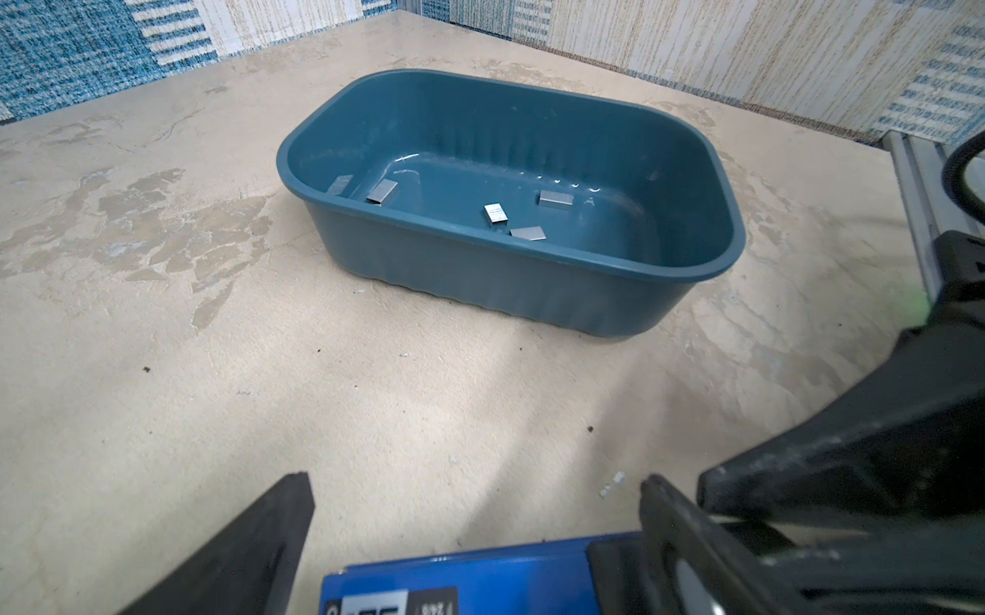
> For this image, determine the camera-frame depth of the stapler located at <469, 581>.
Close to 10.1 cm.
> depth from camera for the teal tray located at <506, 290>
18.4 cm.
